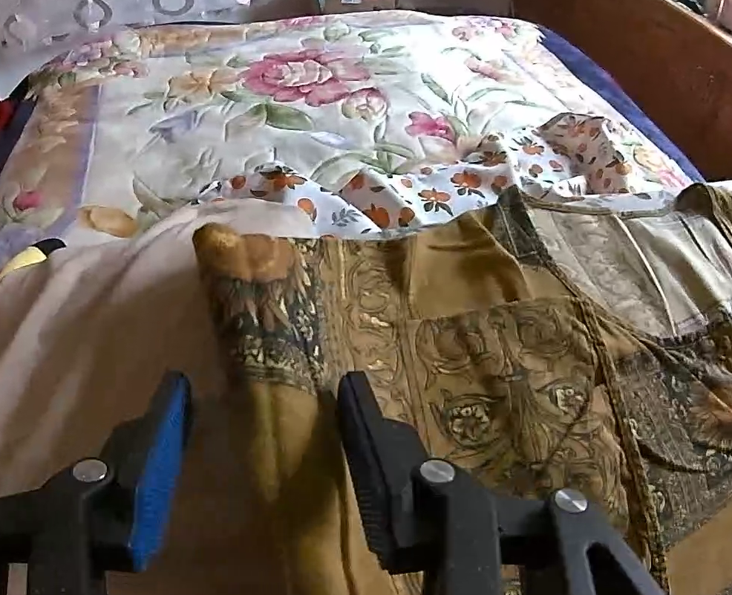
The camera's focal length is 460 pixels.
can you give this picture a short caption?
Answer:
gripper reaching over clothes on a bed
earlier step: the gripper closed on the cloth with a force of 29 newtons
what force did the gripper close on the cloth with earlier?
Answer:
it closed on the cloth with 29 newtons of force.
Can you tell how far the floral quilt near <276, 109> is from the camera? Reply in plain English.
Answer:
The estimated depth of the floral quilt near <276, 109> from the camera is 749 millimeters.
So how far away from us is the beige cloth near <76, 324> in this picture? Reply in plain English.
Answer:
The distance between the lens and the beige cloth near <76, 324> is 127 millimeters.
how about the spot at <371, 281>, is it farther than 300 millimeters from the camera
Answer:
no
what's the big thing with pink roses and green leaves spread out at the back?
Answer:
a floral bed cover
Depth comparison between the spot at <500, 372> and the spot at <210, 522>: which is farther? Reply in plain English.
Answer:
For the spot at <500, 372> versus the spot at <210, 522>, the deeper object is the spot at <500, 372>.
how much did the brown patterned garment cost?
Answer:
can't tell from the photo
